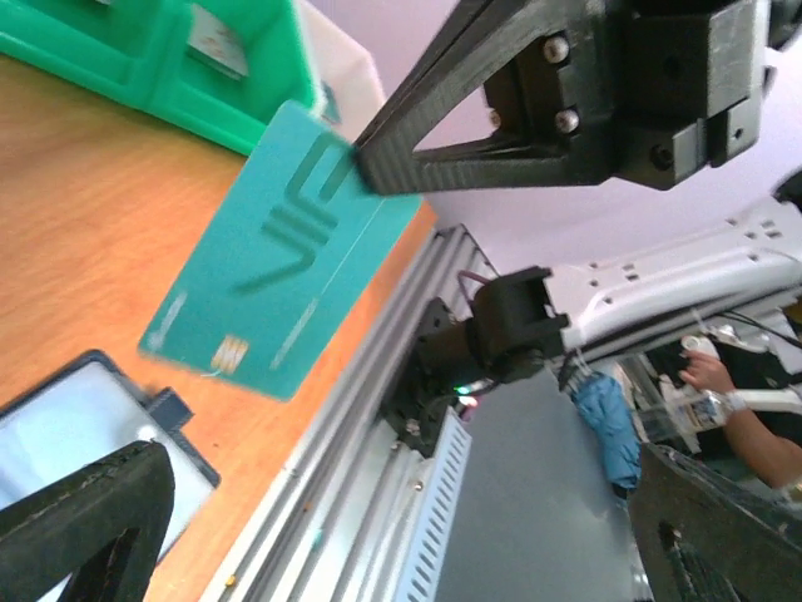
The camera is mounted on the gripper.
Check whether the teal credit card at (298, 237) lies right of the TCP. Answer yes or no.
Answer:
No.
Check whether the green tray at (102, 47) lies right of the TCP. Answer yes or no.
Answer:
No.
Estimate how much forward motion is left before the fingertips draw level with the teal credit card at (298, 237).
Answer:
Around 2.7 inches.
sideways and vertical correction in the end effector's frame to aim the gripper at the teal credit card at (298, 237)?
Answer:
Left by 1.2 inches, up by 0.9 inches.
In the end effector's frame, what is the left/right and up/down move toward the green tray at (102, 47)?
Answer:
Left by 7.3 inches, up by 3.1 inches.
